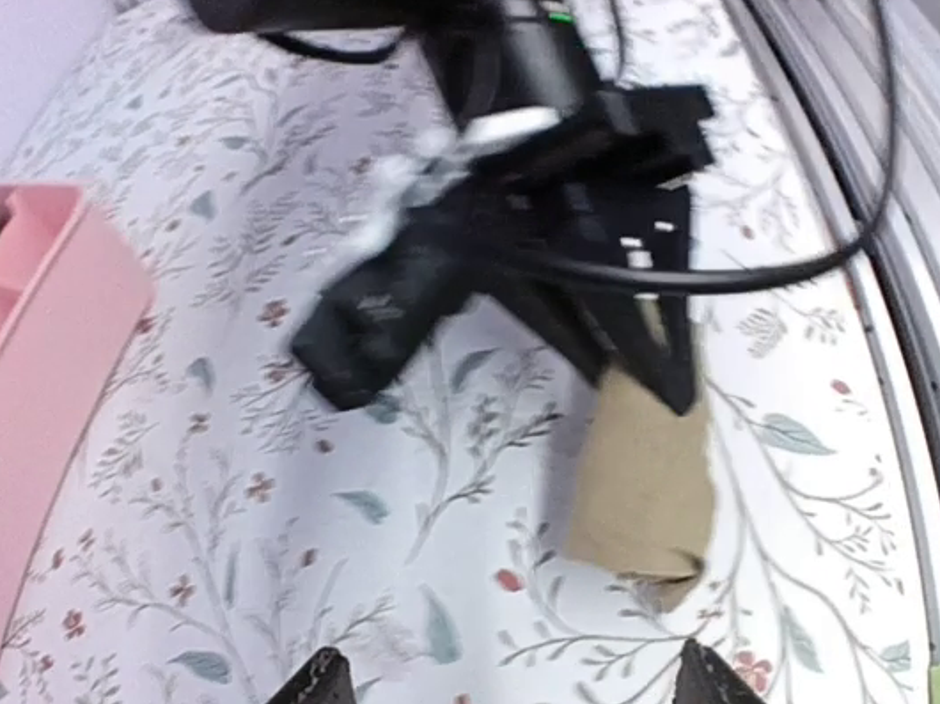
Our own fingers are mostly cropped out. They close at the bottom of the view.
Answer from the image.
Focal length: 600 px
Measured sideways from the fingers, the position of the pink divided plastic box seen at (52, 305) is 9.1 inches to the left.
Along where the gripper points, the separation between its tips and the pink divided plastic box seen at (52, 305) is 6.6 inches.
